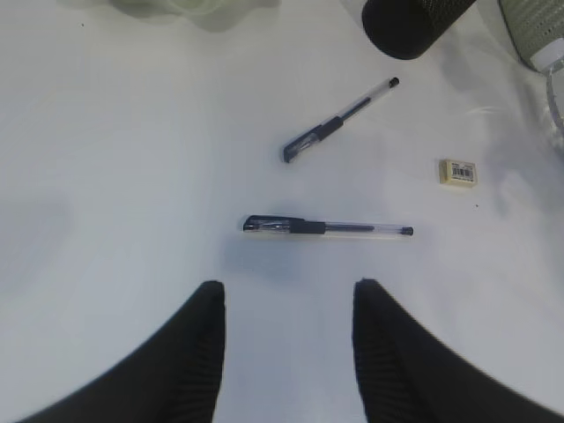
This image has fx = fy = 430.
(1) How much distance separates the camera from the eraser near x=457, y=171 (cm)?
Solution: 40.5 centimeters
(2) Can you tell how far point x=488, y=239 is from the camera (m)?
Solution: 0.407 meters
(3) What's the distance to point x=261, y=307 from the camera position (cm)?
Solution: 32.6 centimeters
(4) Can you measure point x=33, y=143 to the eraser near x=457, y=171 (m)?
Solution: 0.354 meters
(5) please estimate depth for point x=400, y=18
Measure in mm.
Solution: 398 millimeters
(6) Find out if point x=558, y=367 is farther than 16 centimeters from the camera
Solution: Yes
